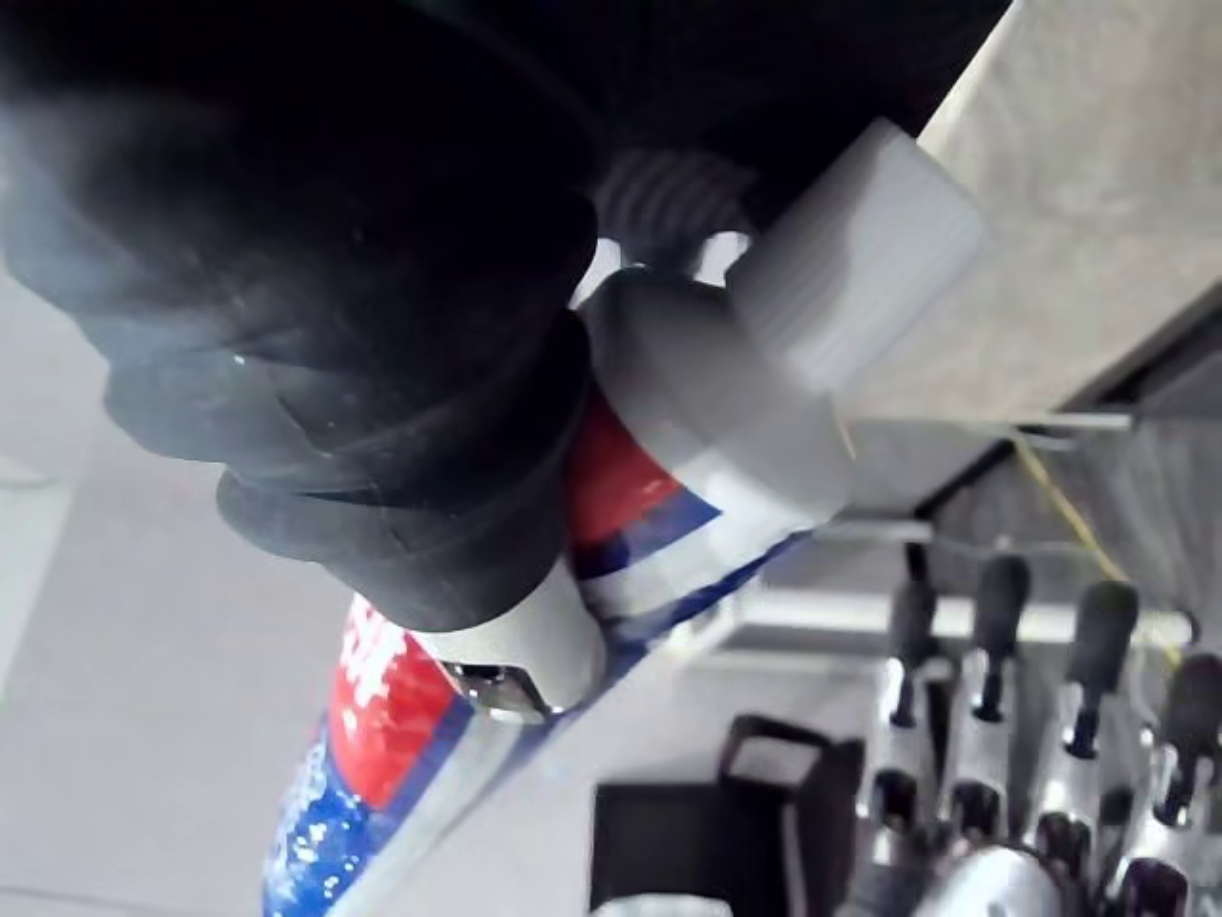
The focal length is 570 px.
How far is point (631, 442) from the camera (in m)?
0.078
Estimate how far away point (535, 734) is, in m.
0.118
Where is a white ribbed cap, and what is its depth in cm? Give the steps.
Location: (867, 249)
Edge pixels: (794, 203), (914, 321)
Size in pixels = √((914 - 794)² + (321 - 203)²) = 168 px
Physical size ≈ 2.1 cm
Depth = focal length · physical size / size in pixels = 570 · 2.1 / 168 = 7.1 cm
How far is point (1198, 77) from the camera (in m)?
0.195
